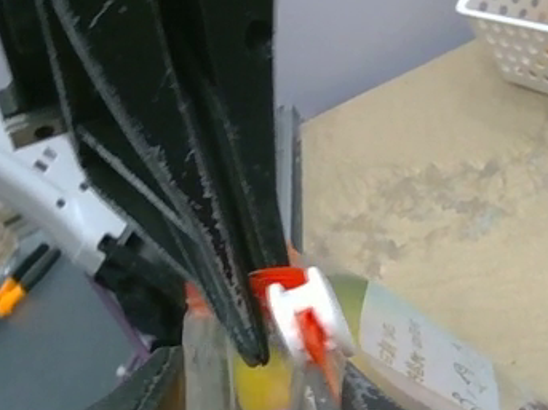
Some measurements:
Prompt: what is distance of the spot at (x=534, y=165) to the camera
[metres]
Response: 0.512 m

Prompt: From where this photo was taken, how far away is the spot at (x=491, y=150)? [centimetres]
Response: 54.8 cm

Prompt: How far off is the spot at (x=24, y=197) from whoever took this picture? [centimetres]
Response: 44.2 cm

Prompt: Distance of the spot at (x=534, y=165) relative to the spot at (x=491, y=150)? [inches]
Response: 1.7 in

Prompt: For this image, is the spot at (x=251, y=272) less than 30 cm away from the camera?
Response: yes

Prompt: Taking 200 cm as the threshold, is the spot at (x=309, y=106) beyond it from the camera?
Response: no

